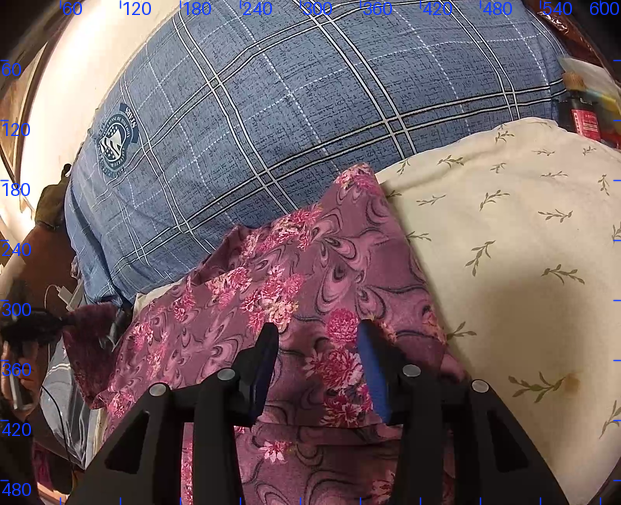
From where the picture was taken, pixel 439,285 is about 11.3cm away.
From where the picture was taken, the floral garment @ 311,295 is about 14.5cm away.
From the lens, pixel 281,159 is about 24.0cm away.
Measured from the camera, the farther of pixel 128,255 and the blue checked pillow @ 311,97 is pixel 128,255.
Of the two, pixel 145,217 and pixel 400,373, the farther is pixel 145,217.
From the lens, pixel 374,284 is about 12.1cm away.
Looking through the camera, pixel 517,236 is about 9.9cm away.
